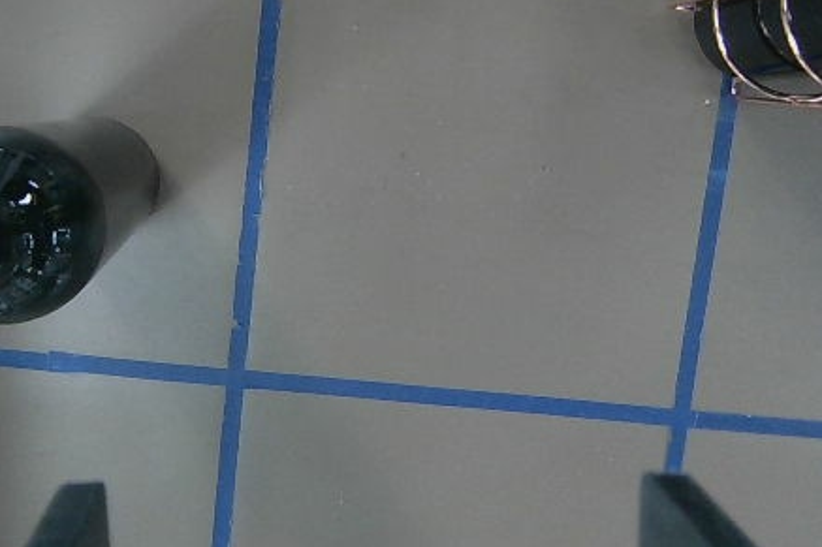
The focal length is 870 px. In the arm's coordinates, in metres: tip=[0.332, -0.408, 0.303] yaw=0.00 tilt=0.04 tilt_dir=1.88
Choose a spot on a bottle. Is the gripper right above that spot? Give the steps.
Bottle: at (12, 211)
Spot straight below the gripper: (334, 249)
Offset right in the picture ≈ -0.110 m
Offset up in the picture ≈ 0.041 m
Picture right, in the arm's axes = (cos(yaw), sin(yaw)) = (cos(0.00), sin(0.00)) = (1.000, 0.000)
Picture up, in the arm's axes = (-sin(yaw), cos(yaw)) = (0.000, 1.000)
Move = offset right * picture right + offset up * picture up = -0.110 * (1.000, 0.000) + 0.041 * (0.000, 1.000) = (-0.110, 0.041) m
Goal = tip + move = (0.332, -0.408) + (-0.110, 0.041) = (0.222, -0.367) m
Length of the move = sqrt((-0.110)^2 + 0.041^2) = 0.117 m
Lined up (within 0.02 m)? 0.117 >= 0.02, so no
